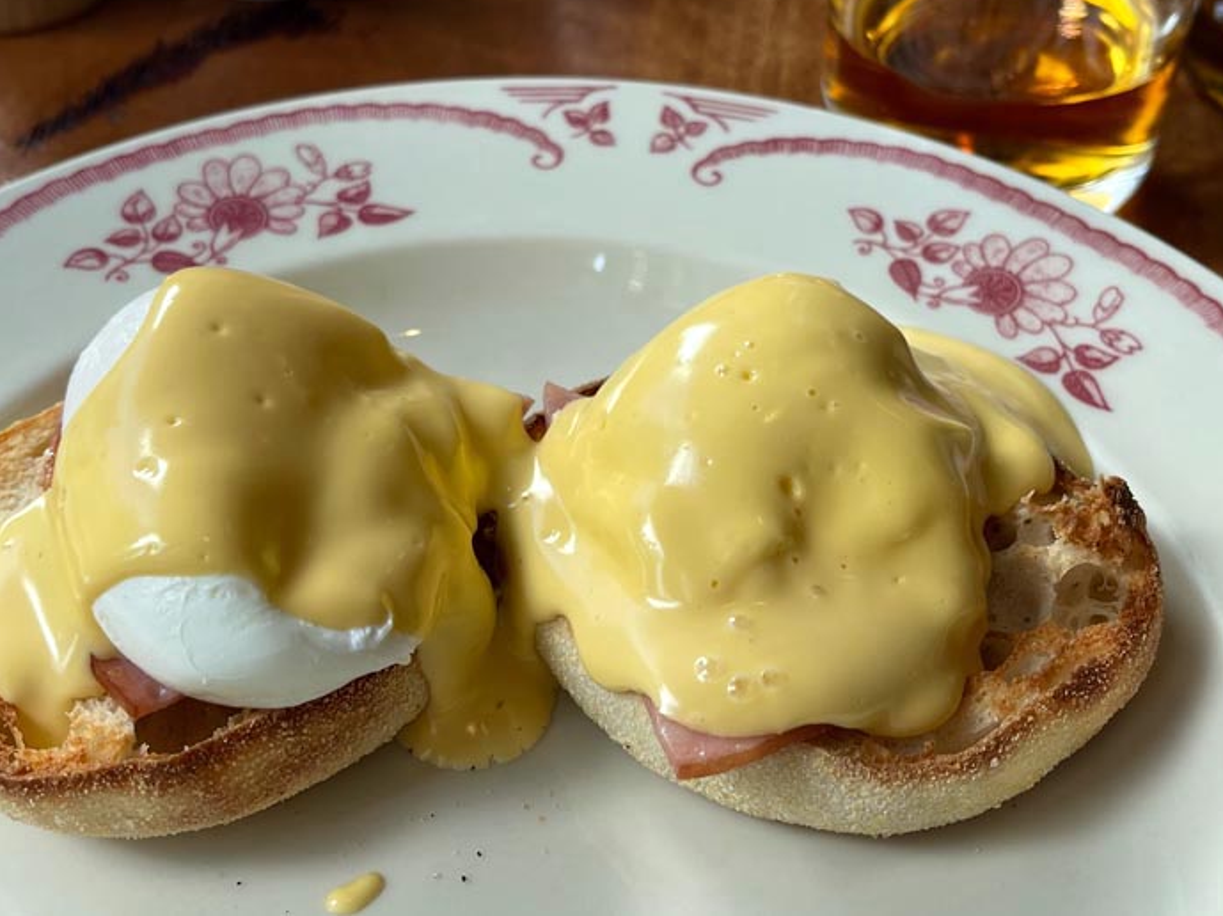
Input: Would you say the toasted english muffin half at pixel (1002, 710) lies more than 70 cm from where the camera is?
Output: No.
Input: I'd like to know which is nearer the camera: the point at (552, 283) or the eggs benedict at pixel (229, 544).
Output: The eggs benedict at pixel (229, 544).
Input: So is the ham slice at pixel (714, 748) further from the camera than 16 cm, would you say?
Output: Yes.
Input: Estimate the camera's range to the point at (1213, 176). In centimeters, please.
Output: 44.1 cm.
